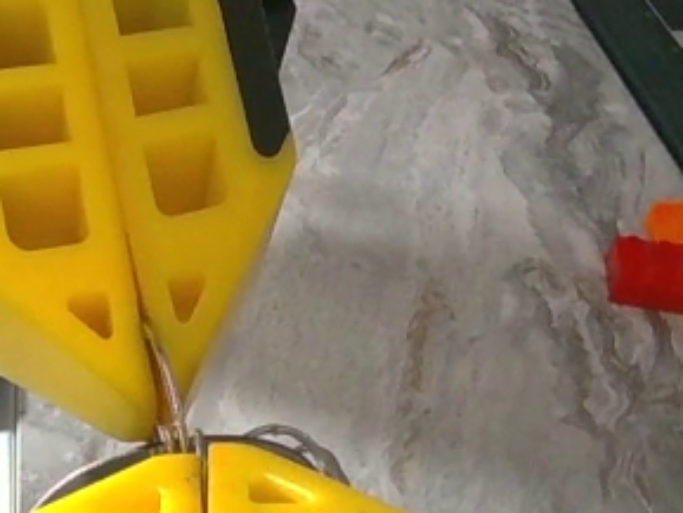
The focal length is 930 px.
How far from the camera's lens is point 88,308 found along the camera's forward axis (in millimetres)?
113

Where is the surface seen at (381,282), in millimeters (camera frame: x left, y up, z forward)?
(-20, -13, 503)

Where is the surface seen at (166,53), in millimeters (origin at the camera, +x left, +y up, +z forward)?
(23, 27, 120)

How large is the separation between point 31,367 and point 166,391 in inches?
0.77

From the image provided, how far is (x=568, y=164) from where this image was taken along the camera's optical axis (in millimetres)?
583

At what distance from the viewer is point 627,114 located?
62.1 cm

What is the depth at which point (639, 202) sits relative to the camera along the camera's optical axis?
567 mm

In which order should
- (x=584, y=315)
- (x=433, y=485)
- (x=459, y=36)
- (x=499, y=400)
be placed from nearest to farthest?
1. (x=433, y=485)
2. (x=499, y=400)
3. (x=584, y=315)
4. (x=459, y=36)

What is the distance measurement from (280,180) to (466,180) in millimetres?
448

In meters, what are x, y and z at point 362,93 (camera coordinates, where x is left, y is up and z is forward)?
(-0.013, 0.107, 0.606)

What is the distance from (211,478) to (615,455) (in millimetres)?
397

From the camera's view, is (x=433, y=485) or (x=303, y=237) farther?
(x=303, y=237)

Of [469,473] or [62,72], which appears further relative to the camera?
[469,473]

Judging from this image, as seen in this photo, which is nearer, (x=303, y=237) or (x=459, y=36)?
(x=303, y=237)

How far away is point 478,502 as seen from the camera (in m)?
0.429

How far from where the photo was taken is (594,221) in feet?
1.813

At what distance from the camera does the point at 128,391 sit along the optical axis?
0.113m

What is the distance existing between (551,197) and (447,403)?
16.2 cm

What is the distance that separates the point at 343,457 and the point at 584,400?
122 millimetres

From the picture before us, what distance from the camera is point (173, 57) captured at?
12.1 centimetres

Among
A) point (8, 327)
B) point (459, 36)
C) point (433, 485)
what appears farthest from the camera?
point (459, 36)

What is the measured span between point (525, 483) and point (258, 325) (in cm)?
14.3

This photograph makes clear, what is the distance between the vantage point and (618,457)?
45.3 centimetres
